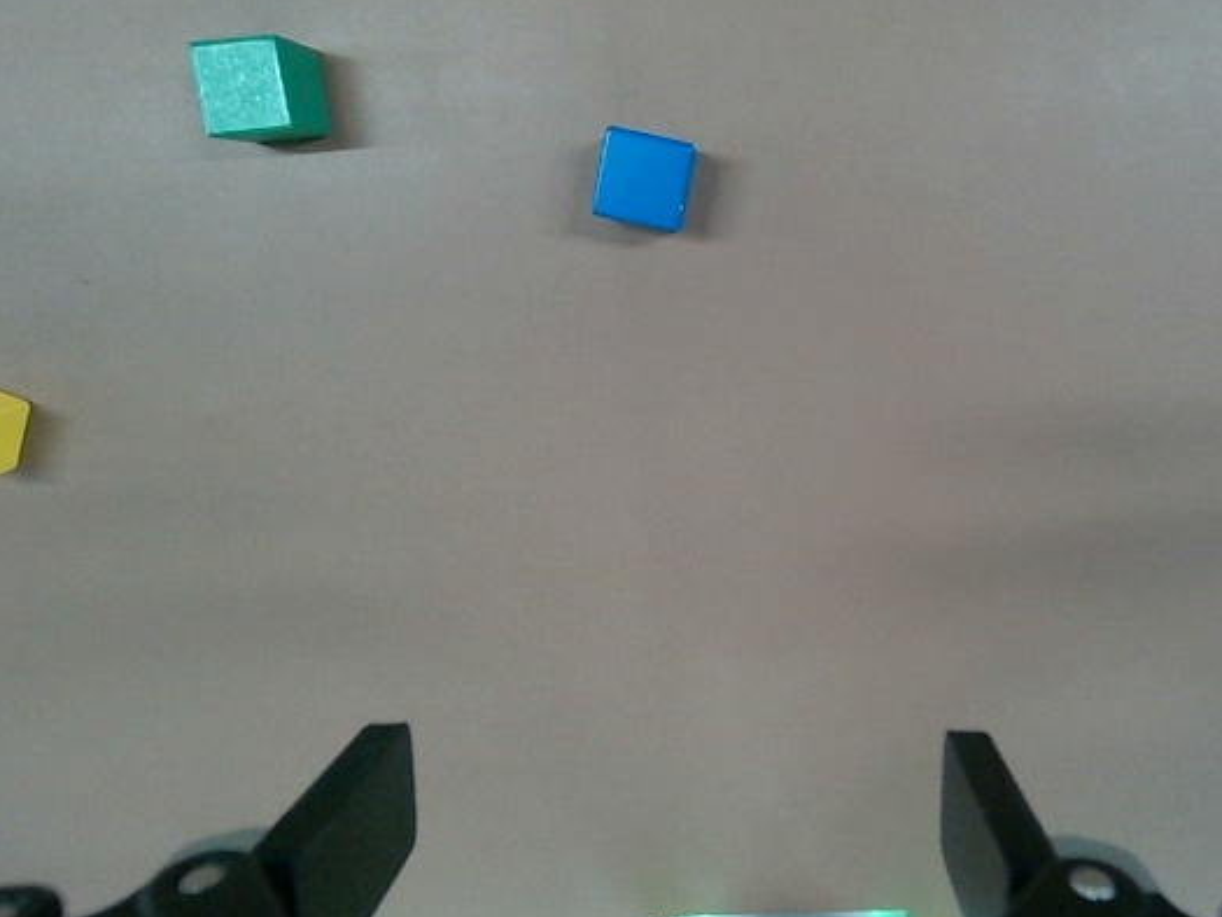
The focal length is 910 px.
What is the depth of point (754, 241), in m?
0.556
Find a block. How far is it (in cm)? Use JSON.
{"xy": [262, 92], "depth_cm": 48.7}
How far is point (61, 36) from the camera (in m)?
0.526
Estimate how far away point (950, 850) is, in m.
0.142
